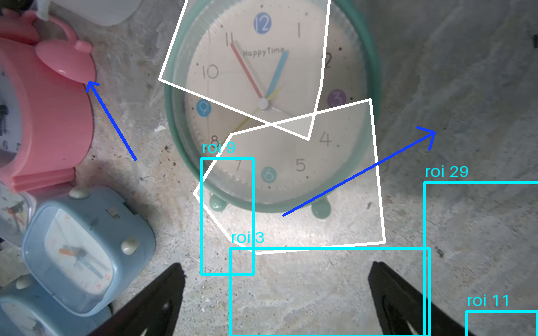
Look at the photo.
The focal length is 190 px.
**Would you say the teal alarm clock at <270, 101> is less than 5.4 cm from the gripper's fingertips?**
No

